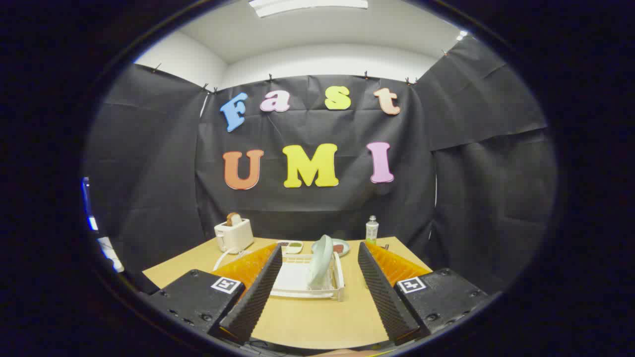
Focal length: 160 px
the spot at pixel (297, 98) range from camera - 40 in.
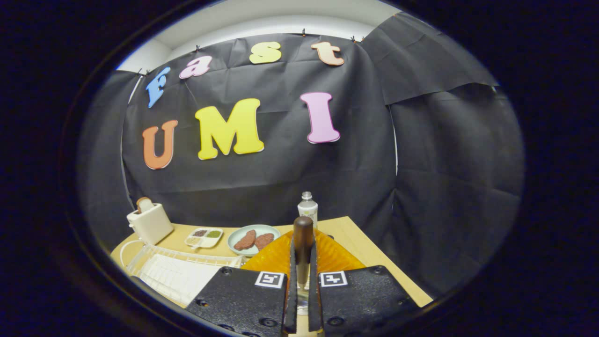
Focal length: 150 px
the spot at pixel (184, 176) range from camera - 24 in.
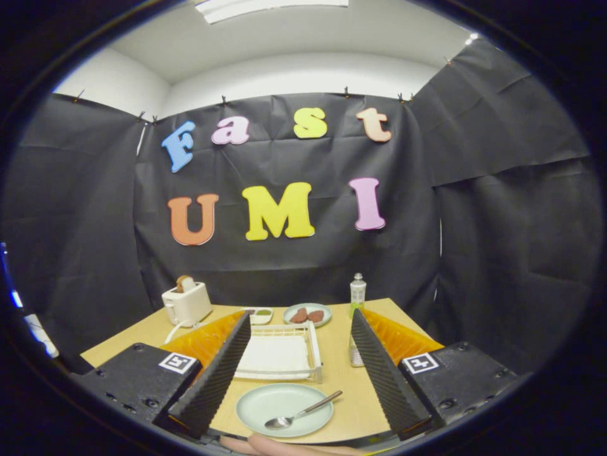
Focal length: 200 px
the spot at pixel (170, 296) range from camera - 24 in.
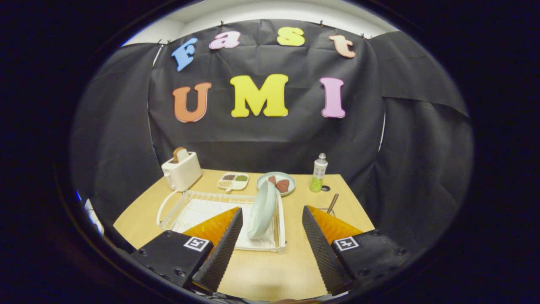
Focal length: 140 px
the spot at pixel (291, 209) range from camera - 20 in.
